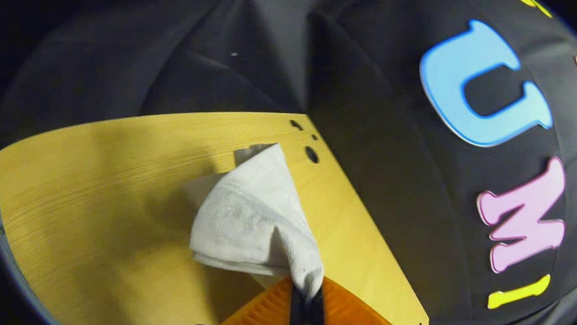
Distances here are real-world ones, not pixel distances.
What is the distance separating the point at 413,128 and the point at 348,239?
30.1 cm

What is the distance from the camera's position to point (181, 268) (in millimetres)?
167

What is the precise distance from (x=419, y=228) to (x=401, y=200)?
0.320 ft

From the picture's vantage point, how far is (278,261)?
0.123 meters

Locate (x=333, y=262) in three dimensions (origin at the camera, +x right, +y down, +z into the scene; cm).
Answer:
(7.7, 20.0, 33.8)

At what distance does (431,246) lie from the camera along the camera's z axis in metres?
0.421

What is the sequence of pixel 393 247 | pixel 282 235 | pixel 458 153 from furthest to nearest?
pixel 393 247 → pixel 458 153 → pixel 282 235

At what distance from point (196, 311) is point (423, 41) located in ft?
1.941

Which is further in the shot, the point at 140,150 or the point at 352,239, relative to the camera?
the point at 352,239

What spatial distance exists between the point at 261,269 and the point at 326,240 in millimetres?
268

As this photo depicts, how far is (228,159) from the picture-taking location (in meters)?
0.296

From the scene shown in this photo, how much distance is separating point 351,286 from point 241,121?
0.406 meters

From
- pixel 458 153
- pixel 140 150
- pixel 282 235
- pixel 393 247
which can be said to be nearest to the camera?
pixel 282 235

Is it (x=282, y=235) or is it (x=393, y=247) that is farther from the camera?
(x=393, y=247)

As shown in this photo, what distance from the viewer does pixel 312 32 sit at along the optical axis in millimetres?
442

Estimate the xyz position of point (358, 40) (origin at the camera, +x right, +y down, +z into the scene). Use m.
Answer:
(0.146, -0.316, 0.391)

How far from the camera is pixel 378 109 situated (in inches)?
16.75

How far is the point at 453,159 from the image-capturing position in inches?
13.69

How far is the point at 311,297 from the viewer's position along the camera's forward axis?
9.7cm

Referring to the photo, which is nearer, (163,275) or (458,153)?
(163,275)

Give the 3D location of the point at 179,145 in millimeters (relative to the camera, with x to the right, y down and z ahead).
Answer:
(-138, -27, 247)

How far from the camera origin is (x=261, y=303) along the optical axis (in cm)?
8.8

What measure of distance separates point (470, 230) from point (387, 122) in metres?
0.355
